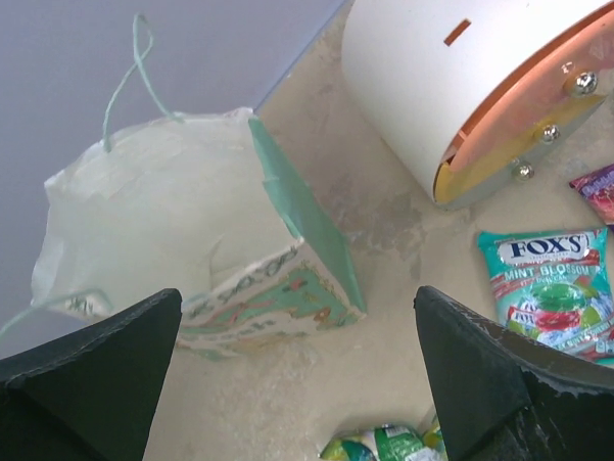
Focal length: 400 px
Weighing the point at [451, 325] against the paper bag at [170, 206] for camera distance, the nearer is the point at [451, 325].
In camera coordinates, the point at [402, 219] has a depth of 51 centimeters.
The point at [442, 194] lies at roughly 39 centimeters from the camera.
